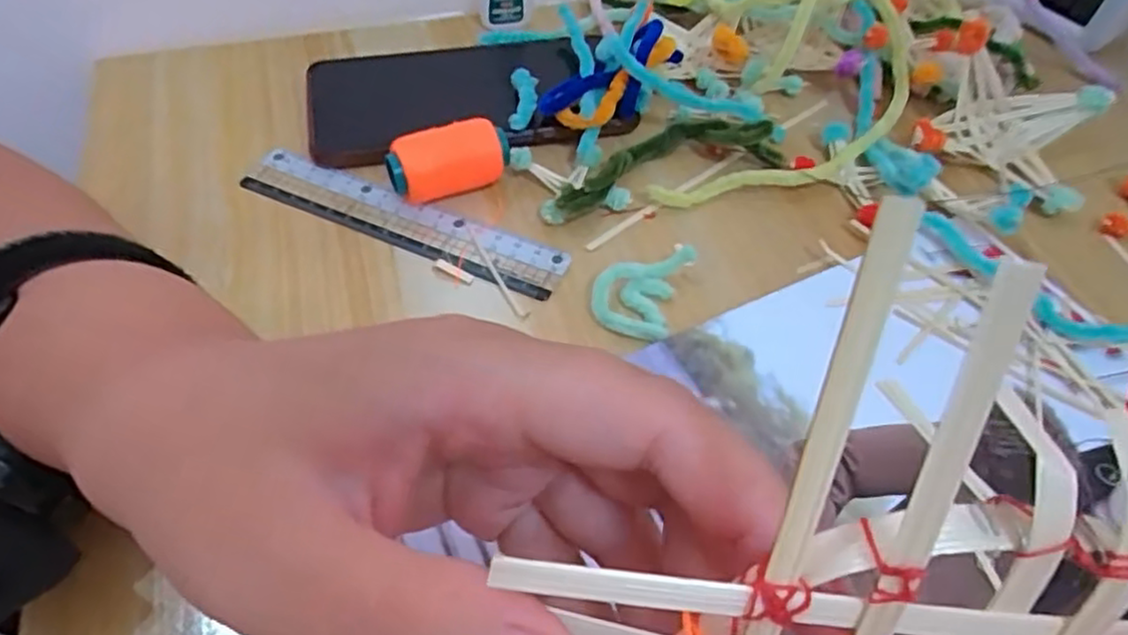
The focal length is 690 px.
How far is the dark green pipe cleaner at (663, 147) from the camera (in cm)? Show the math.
Endpoints: (540, 207), (778, 148)
Physical size ≈ 11.8 cm
Apparent size = √((778 − 540)² + (207 − 148)²) = 245 px
Depth = focal length × physical size / apparent size = 690 × 11.8 / 245 = 33.2 cm
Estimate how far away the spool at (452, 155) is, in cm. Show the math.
Endpoints: (389, 175), (503, 145)
Physical size ≈ 5.4 cm
Apparent size = √((503 − 389)² + (175 − 145)²) = 118 px
Depth = focal length × physical size / apparent size = 690 × 5.4 / 118 = 31.6 cm
